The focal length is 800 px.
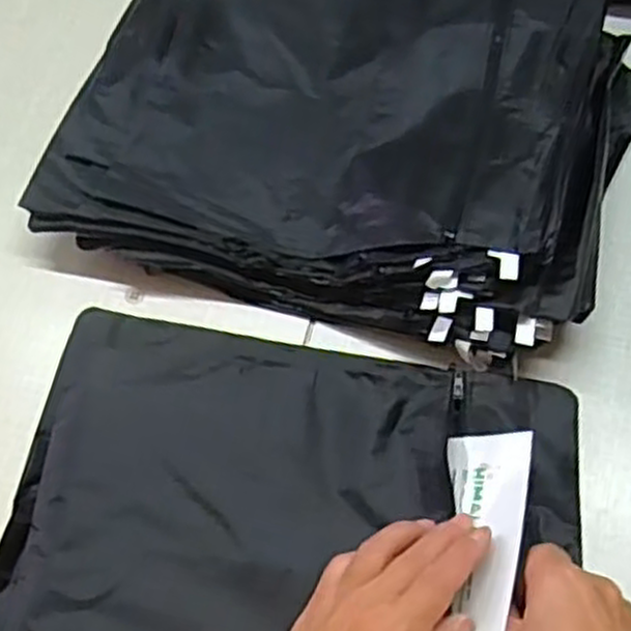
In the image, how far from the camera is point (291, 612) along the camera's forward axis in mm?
441

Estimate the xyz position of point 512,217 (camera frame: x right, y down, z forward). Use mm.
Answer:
(121, -60, 496)

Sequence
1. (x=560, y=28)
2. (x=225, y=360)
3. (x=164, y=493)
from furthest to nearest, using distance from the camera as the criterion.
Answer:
(x=560, y=28)
(x=225, y=360)
(x=164, y=493)

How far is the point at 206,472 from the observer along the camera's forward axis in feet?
1.57

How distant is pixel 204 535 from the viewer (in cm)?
46.3

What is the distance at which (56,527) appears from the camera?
0.46 metres

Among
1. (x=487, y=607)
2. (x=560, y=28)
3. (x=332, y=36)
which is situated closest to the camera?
(x=487, y=607)

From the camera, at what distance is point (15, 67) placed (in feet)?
2.16

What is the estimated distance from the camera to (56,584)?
0.44m

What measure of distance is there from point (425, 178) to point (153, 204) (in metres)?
0.19

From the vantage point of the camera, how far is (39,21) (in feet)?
2.27

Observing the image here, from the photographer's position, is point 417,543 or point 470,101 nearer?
point 417,543

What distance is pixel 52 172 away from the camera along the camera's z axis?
0.55 m

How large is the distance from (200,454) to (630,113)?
1.343 ft

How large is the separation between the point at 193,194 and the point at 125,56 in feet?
0.46

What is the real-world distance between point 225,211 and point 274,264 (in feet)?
0.18

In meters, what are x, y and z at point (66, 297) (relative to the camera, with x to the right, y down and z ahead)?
(-0.172, -0.012, 0.550)

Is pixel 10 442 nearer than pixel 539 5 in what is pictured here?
Yes

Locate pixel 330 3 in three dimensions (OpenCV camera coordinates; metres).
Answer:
(0.012, -0.256, 0.670)

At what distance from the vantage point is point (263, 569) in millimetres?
454

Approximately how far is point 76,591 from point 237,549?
0.09 meters

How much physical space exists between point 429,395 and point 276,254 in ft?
0.46

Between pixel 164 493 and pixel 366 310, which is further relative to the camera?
pixel 366 310
